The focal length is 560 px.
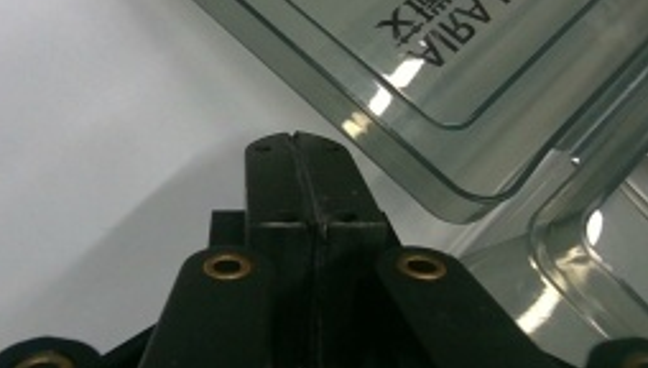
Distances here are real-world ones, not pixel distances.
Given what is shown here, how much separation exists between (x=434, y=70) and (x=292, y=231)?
0.219 ft

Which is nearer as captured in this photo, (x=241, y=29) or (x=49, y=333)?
(x=49, y=333)

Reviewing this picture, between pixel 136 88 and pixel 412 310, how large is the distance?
76 millimetres

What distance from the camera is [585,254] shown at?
0.425ft

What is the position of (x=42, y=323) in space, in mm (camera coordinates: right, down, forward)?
(-52, 26, 96)

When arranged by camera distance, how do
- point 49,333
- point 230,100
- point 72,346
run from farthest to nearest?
point 230,100, point 49,333, point 72,346

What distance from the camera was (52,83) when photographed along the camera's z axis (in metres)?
0.11

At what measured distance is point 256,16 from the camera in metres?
0.12

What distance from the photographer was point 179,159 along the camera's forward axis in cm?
11.2

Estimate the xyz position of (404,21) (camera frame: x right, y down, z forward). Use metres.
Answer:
(0.018, -0.038, 0.134)

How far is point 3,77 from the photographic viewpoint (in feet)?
0.35

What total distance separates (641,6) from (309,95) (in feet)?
0.30

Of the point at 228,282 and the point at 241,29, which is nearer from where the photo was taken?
the point at 228,282

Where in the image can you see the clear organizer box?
(424, 14)

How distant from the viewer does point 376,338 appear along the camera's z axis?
81 mm

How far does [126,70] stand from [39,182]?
0.099 feet

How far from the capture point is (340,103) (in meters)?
0.12

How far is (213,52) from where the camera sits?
0.399 feet
